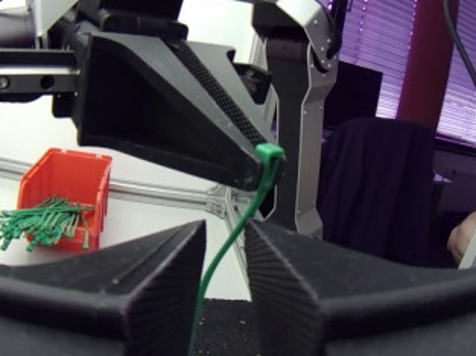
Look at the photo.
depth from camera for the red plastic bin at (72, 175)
Approximately 67.8 cm.
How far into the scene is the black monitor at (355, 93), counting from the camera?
Roughly 190.5 cm.
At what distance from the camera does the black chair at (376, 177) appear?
About 104.4 cm from the camera.
